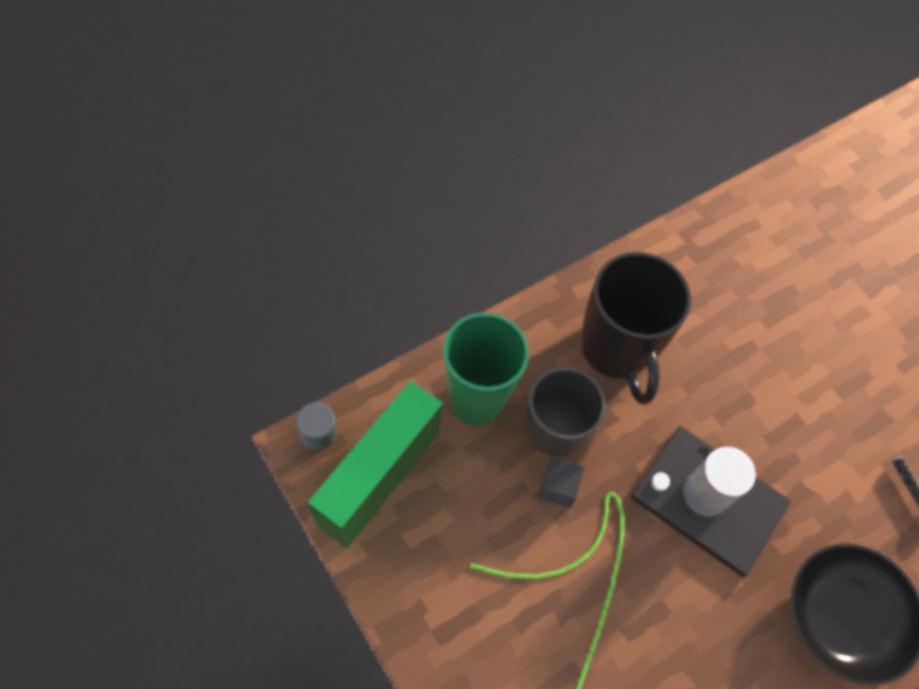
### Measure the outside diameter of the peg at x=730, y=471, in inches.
roughly 1.7 inches

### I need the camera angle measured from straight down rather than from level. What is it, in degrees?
roughly 26°

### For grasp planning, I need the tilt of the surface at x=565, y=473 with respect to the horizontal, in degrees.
roughly 0°

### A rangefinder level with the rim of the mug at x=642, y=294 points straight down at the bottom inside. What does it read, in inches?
roughly 4.2 inches

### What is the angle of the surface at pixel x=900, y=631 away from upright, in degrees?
roughly 43°

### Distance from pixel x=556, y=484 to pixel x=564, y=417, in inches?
roughly 3.3 inches

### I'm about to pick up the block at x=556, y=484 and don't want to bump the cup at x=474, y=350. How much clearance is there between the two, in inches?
roughly 2.5 inches

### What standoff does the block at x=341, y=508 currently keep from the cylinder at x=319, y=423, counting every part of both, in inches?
roughly 1.5 inches

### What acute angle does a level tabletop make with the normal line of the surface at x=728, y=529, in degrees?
roughly 90°

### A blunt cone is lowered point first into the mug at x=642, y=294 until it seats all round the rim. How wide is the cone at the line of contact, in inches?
roughly 3.2 inches

